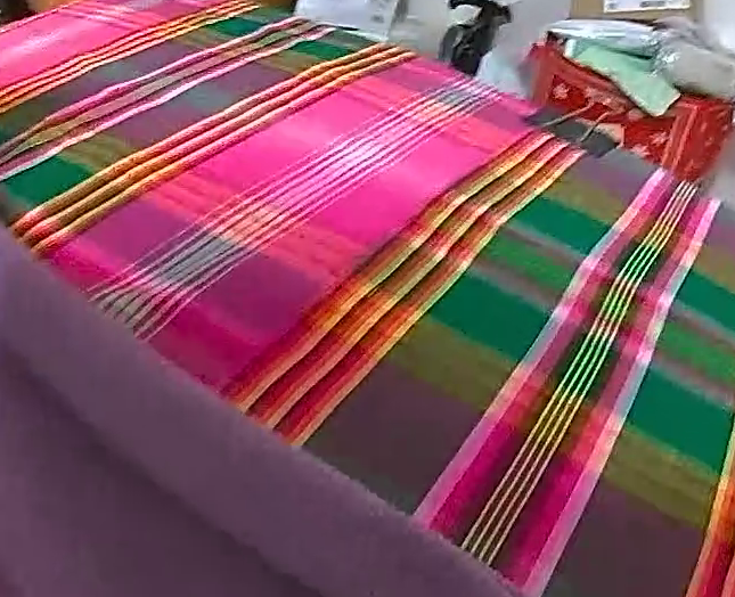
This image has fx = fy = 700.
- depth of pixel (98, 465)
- Its depth is about 16.8cm.
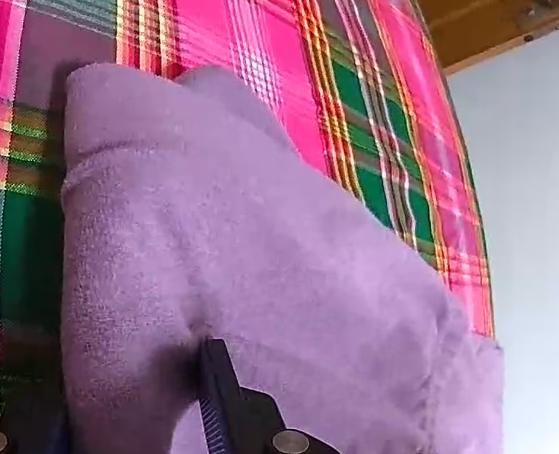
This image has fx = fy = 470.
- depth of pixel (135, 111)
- Its depth is about 11.9cm.
